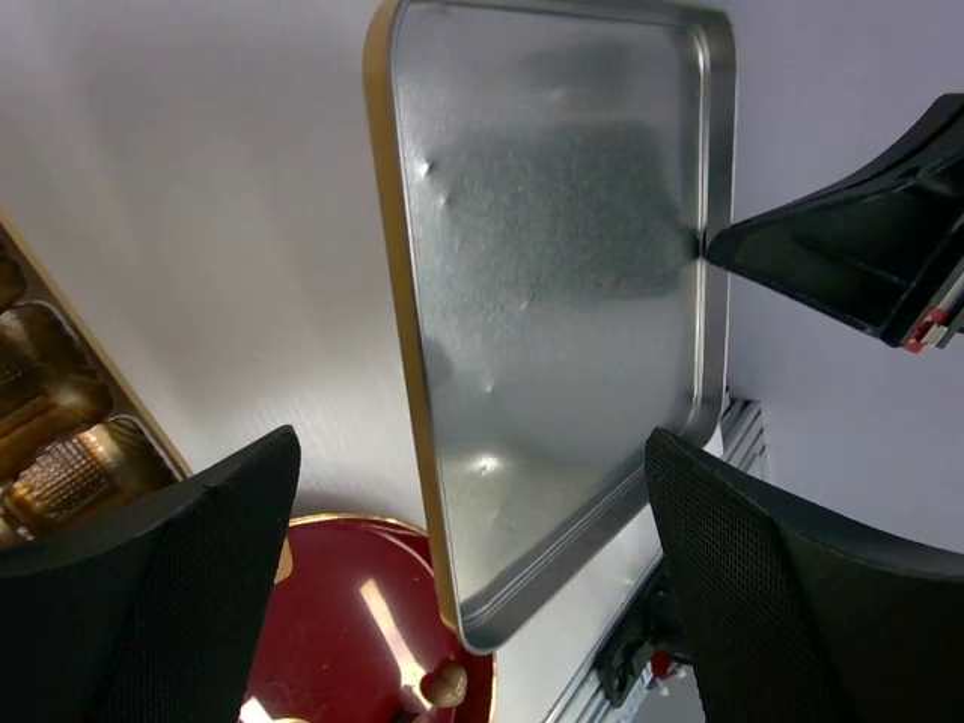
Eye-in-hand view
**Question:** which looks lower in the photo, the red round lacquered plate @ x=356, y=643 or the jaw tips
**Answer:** The red round lacquered plate @ x=356, y=643

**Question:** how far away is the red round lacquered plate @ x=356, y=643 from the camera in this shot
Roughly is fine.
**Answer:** 13 inches

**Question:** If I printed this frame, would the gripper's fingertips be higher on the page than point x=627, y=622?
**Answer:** Yes

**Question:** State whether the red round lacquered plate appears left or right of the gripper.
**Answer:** Left

